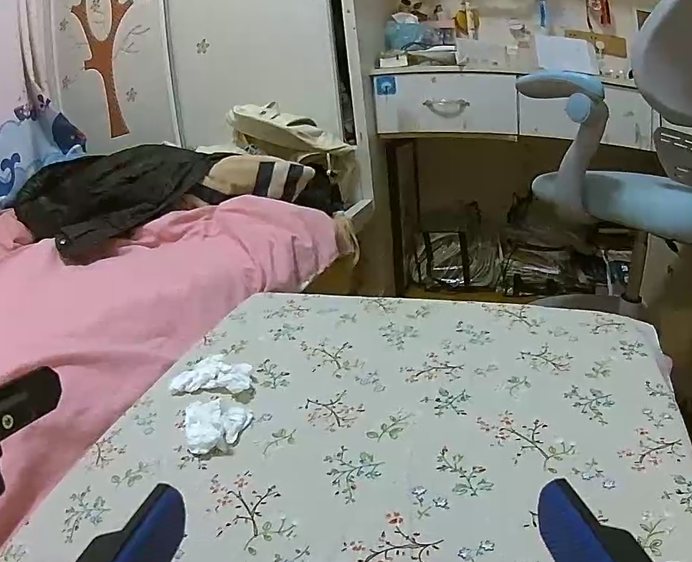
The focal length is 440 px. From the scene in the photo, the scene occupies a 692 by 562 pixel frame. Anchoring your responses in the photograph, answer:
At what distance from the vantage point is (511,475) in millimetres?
270

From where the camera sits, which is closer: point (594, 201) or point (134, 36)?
point (594, 201)

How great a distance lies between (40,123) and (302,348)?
151.2cm

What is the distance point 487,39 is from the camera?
4.878ft

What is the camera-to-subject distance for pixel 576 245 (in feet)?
4.776

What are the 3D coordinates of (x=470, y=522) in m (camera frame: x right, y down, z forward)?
(0.079, 0.149, 0.239)

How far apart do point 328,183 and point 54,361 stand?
82.9 cm

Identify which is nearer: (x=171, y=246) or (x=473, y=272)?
(x=171, y=246)

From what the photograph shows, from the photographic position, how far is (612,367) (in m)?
0.370

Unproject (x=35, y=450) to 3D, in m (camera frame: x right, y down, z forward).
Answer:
(-0.278, 0.133, 0.298)

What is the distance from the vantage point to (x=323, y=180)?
42.13 inches

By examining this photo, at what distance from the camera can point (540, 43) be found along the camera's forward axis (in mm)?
1384

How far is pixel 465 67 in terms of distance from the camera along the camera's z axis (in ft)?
3.676

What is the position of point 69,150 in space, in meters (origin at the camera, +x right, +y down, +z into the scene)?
(-1.028, -0.544, 1.383)

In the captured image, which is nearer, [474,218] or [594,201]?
[594,201]

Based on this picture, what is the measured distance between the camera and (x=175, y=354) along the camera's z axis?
0.475 metres

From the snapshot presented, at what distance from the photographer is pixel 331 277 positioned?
852mm

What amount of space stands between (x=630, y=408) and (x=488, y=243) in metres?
1.290

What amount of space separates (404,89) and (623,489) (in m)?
1.186

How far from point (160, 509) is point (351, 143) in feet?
4.224

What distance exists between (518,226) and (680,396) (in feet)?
3.033

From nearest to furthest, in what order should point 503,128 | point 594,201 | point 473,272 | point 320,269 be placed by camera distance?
point 594,201 < point 320,269 < point 503,128 < point 473,272

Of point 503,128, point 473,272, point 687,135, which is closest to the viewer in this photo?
point 687,135
